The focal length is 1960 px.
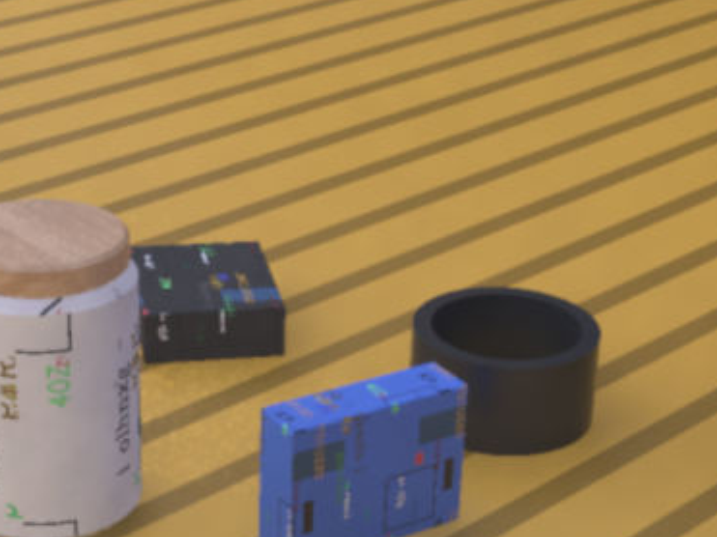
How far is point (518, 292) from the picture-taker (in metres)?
1.009

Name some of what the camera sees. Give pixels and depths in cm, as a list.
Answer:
- box [207, 302]: 102.8 cm
- jar [43, 369]: 82.0 cm

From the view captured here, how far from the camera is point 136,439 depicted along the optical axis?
0.871 meters

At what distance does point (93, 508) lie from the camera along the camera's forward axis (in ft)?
2.809

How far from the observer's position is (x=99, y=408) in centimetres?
83.9

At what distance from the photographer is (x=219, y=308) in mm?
1022

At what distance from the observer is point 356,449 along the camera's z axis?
2.755 ft

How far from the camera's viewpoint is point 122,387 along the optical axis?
847mm

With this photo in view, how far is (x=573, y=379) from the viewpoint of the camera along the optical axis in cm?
94.4
